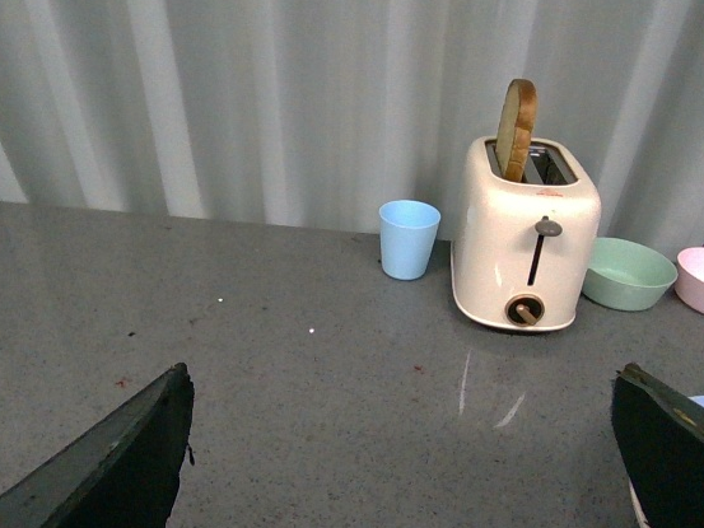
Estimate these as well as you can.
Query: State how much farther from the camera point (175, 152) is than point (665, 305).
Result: The extra depth of point (175, 152) over point (665, 305) is 12.3 cm.
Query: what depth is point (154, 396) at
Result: The distance from the camera to point (154, 396) comes out to 8.5 cm.
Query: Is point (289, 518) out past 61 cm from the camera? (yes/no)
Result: No.
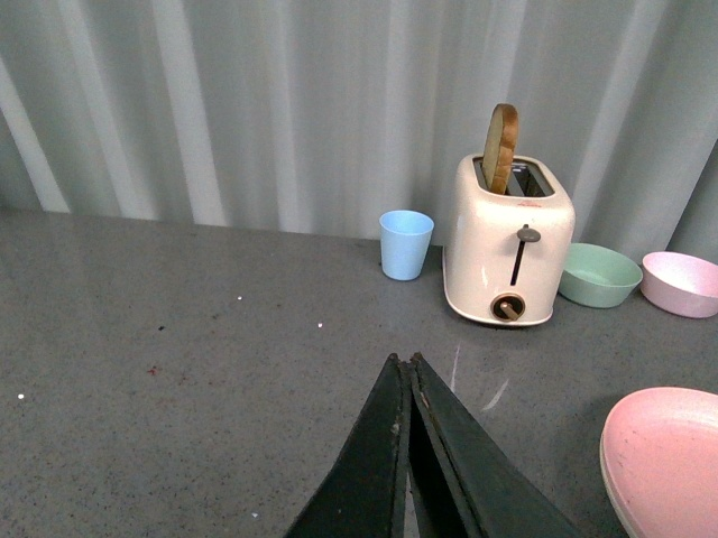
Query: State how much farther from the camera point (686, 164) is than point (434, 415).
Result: The extra depth of point (686, 164) over point (434, 415) is 54.6 cm.
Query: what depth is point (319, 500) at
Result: The distance from the camera to point (319, 500) comes out to 6.0 cm.
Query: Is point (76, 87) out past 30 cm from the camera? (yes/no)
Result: Yes.
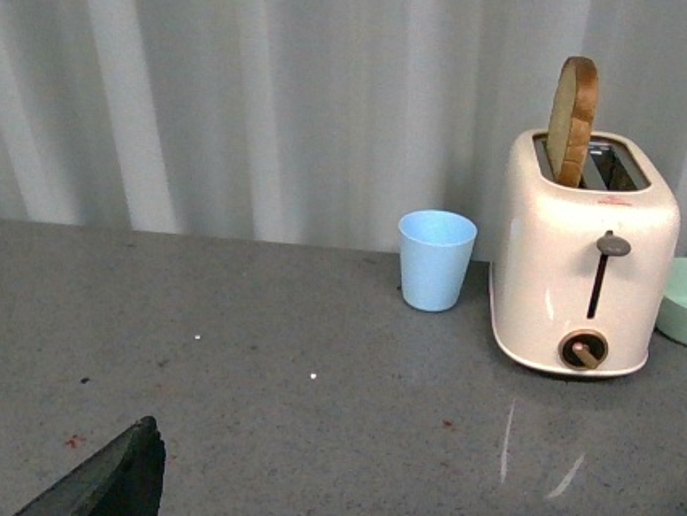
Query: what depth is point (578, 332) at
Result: The distance from the camera to point (578, 332) comes out to 51.4 cm.
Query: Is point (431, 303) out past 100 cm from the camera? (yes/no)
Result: No.
